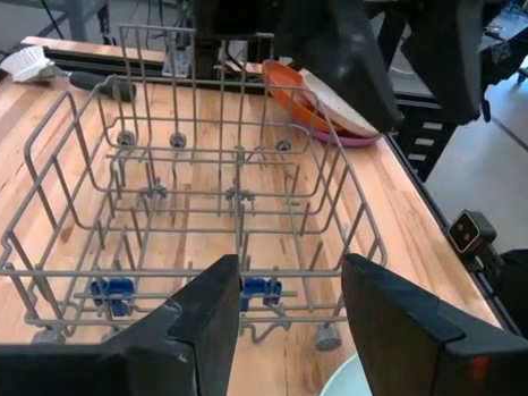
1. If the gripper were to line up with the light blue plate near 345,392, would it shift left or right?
Right
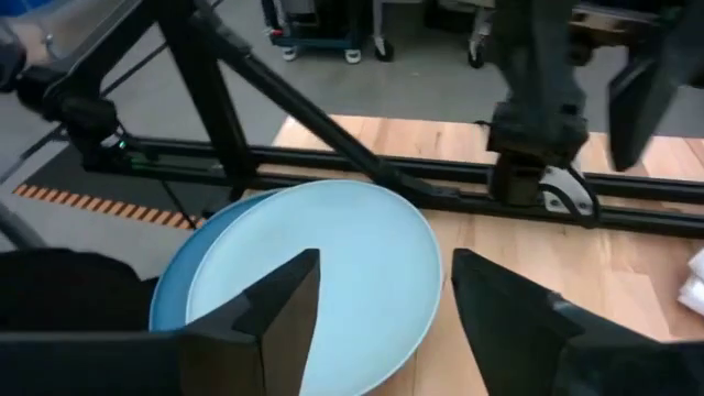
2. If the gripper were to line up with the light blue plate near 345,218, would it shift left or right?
Left
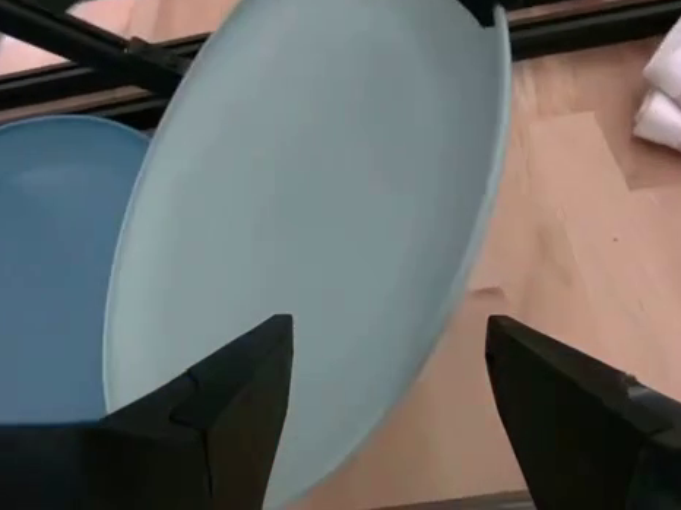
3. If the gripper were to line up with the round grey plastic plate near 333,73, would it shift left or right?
Left
